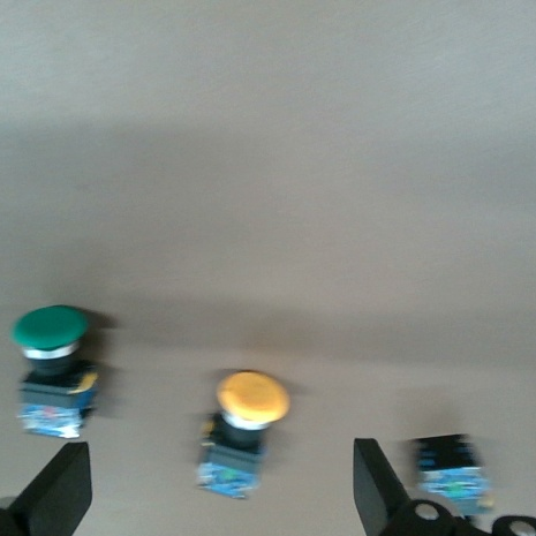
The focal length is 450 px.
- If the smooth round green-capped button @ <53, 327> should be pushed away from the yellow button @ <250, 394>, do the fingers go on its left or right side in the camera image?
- Right.
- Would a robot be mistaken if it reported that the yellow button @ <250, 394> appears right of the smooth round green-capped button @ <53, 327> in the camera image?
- No.
